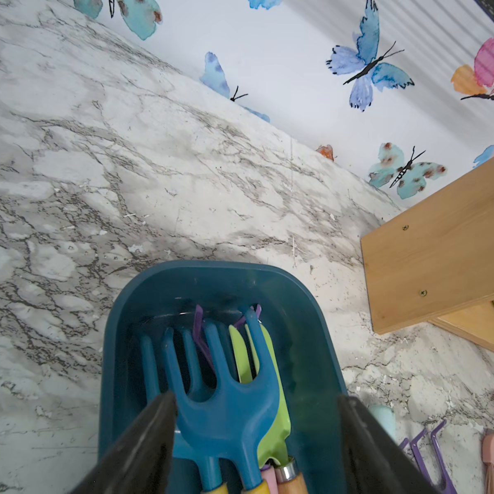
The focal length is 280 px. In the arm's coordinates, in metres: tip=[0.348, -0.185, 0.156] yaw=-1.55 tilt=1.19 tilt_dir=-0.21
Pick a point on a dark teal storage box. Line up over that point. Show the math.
Dark teal storage box: pixel (198, 282)
Going straight down, the gripper lands at: (155, 444)
Offset right in the picture ~ 0.000 m
Offset up in the picture ~ 0.095 m
Picture right, in the arm's axes = (cos(yaw), sin(yaw)) = (cos(-1.55), sin(-1.55)) = (0.021, -1.000)
Picture up, in the arm's axes = (-sin(yaw), cos(yaw)) = (1.000, 0.021)
Move = offset right * picture right + offset up * picture up = 0.000 * (0.021, -1.000) + 0.095 * (1.000, 0.021) = (0.095, 0.002) m
New position = tip + move = (0.348, -0.185) + (0.095, 0.002) = (0.443, -0.183) m
Length of the move = sqrt(0.095**2 + 0.002**2) = 0.095 m
Lined up before moving (within 0.02 m)? 0.095 >= 0.02, so no
